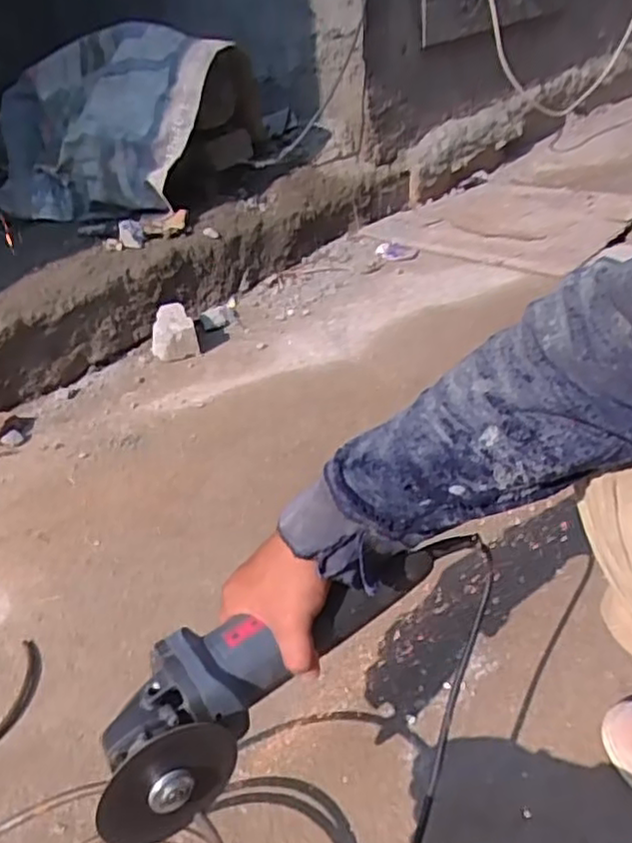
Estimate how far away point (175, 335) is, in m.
1.367
